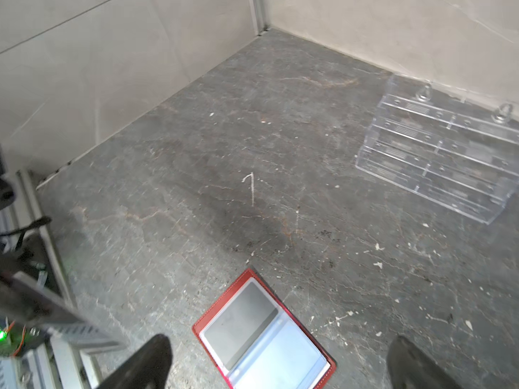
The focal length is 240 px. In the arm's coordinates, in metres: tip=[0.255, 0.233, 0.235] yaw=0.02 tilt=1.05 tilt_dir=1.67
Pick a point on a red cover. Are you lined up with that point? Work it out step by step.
Red cover: pixel (249, 274)
Where the gripper would land, going straight down: (304, 365)
Error right in the picture ≈ -0.071 m
Error up in the picture ≈ 0.103 m
Picture right, in the arm's axes = (cos(yaw), sin(yaw)) = (cos(0.02), sin(0.02)) = (1.000, 0.020)
Picture up, in the arm's axes = (-sin(yaw), cos(yaw)) = (-0.020, 1.000)
Move = error right · picture right + error up · picture up = -0.071 · (1.000, 0.020) + 0.103 · (-0.020, 1.000) = (-0.073, 0.102) m
New position = tip + move = (0.255, 0.233) + (-0.073, 0.102) = (0.182, 0.335) m
Length of the move = √((-0.073)² + 0.102²) = 0.125 m
Lined up (within 0.02 m)? 0.125 ≥ 0.02, so no
